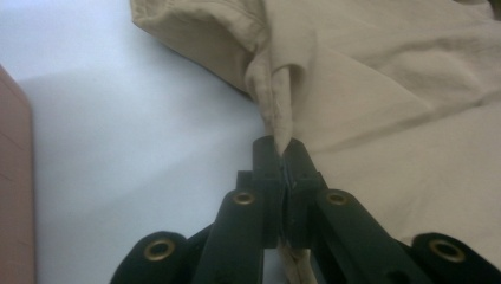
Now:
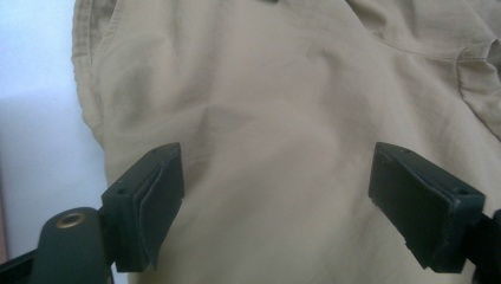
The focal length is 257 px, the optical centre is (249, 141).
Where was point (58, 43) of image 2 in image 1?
[101, 22]
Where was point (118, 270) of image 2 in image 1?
on the gripper
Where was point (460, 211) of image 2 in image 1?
on the gripper
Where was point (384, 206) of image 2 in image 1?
on the gripper
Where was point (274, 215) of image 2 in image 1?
hidden
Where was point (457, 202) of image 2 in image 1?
on the gripper
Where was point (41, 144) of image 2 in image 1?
[78, 127]
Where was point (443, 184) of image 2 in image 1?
on the gripper
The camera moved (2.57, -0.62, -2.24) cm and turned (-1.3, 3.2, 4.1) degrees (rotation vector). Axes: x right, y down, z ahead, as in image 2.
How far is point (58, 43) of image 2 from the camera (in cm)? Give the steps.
Match in image 1: (101, 22)
Lens distortion: small
With the camera's turn undone = (101, 22) rotated by (1.3, -3.2, -4.1) degrees = (71, 22)
Parallax in y = 22 − 43 = -21 px
Pixels from centre = 22 − 141 = -119 px
Depth = (focal length × move down − pixels from centre × move ahead) / parallax = (257 × (-0.62) − (-119) × (-2.24)) / (-21) = (-159.34 − 266.56) / (-21) = -425.9 / (-21) = 20.3 cm
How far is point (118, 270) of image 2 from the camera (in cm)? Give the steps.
Match in image 1: it moves with the camera, so can't triangulate
Estimated depth ≈ 6.7 cm
